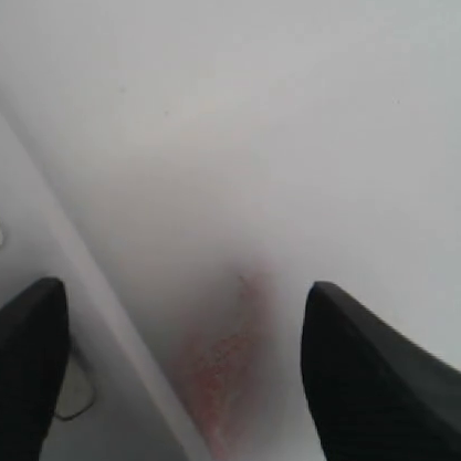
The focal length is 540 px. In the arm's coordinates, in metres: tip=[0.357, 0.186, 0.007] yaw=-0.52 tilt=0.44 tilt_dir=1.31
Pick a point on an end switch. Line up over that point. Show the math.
End switch: at (75, 389)
Going straight down, the gripper lands at: (192, 332)
Offset right in the picture ≈ -0.025 m
Offset up in the picture ≈ -0.009 m
Picture right, in the arm's axes = (cos(yaw), sin(yaw)) = (cos(-0.52), sin(-0.52)) = (0.868, -0.497)
Picture up, in the arm's axes = (-sin(yaw), cos(yaw)) = (0.497, 0.868)
Move = offset right × picture right + offset up × picture up = -0.025 × (0.868, -0.497) + (-0.009) × (0.497, 0.868) = (-0.026, 0.005) m
New position = tip + move = (0.357, 0.186) + (-0.026, 0.005) = (0.331, 0.191) m
Length of the move = √((-0.026)² + 0.005²) = 0.026 m
Lined up before the move (within 0.02 m)? 0.026 ≥ 0.02, so no
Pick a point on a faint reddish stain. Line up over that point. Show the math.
Faint reddish stain: at (219, 365)
Going straight down, the gripper lands at: (192, 332)
Offset right in the picture ≈ 0.007 m
Offset up in the picture ≈ -0.008 m
Picture right, in the arm's axes = (cos(yaw), sin(yaw)) = (cos(-0.52), sin(-0.52)) = (0.868, -0.497)
Picture up, in the arm's axes = (-sin(yaw), cos(yaw)) = (0.497, 0.868)
Move = offset right × picture right + offset up × picture up = 0.007 × (0.868, -0.497) + (-0.008) × (0.497, 0.868) = (0.002, -0.010) m
New position = tip + move = (0.357, 0.186) + (0.002, -0.010) = (0.359, 0.176) m
Length of the move = √(0.002² + (-0.010)²) = 0.010 m
Lined up before the move (within 0.02 m)? 0.010 < 0.02, so yes
